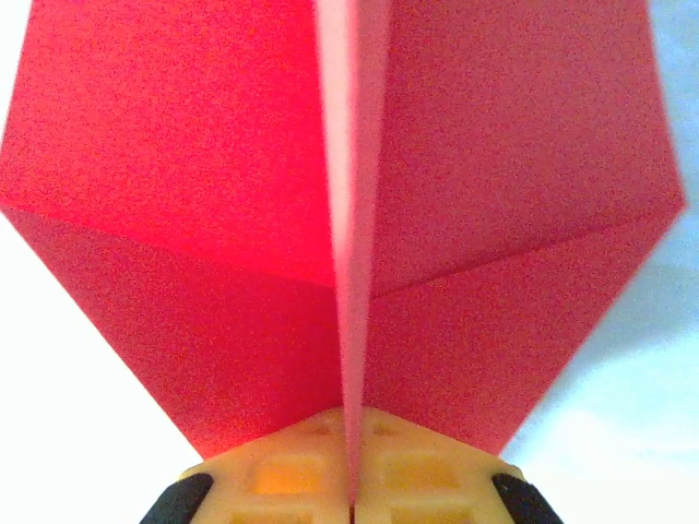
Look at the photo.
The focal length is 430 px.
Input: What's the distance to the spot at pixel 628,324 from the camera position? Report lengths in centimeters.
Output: 7.8 cm.
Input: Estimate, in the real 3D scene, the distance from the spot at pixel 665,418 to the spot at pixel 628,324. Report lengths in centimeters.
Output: 2.2 cm.
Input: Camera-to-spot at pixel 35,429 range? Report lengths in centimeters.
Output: 11.9 cm.
